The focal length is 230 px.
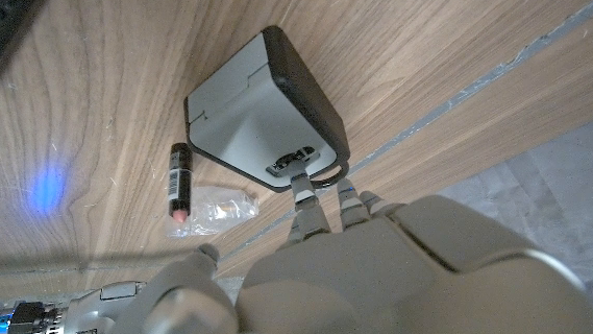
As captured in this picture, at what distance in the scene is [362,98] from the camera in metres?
0.212

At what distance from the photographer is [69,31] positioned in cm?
12.0

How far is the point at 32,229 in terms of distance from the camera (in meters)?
0.270

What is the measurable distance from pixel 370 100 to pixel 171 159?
0.184m

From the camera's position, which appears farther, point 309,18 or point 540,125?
point 540,125

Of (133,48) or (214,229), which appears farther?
(214,229)

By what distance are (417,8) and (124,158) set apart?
0.255 metres

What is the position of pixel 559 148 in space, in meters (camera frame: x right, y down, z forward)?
(0.391, -0.024, 0.370)

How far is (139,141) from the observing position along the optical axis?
7.61 inches

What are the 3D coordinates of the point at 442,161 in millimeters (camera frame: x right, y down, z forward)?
(217, -7, 360)

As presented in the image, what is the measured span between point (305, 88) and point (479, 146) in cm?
32.2

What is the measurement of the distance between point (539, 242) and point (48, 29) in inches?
22.42

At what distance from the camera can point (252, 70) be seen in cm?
13.6

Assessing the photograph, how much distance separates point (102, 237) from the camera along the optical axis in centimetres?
32.9

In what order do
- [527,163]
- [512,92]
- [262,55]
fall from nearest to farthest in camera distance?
[262,55] < [512,92] < [527,163]

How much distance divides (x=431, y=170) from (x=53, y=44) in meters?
0.440

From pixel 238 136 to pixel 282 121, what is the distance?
3.2 cm

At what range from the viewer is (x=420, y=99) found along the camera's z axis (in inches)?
9.11

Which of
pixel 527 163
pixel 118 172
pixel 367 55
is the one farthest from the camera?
pixel 527 163

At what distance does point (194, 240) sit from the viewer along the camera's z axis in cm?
42.3

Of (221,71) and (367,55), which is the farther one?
(367,55)

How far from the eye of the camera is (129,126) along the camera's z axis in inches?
7.02

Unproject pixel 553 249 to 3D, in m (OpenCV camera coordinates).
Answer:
(0.365, 0.109, 0.345)
